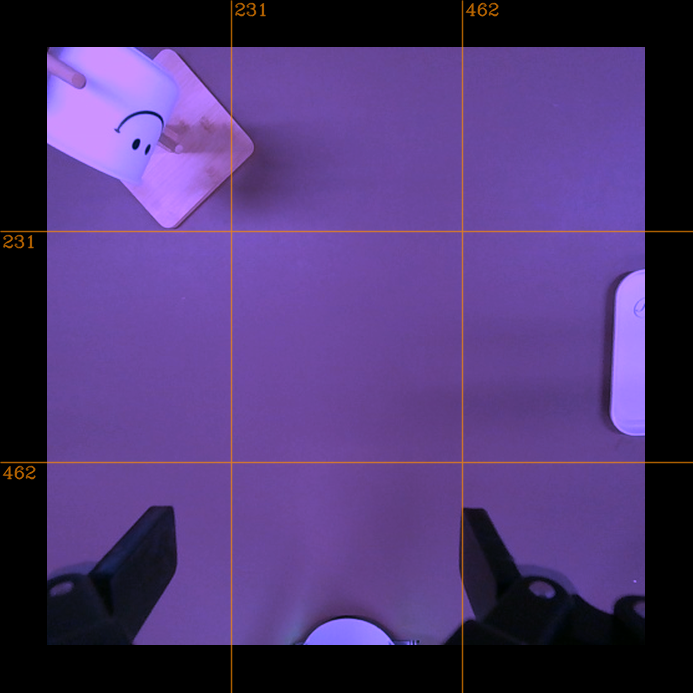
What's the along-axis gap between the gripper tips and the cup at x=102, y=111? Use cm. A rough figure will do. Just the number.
20

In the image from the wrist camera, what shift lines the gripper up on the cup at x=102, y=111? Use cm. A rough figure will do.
17 left, 22 up

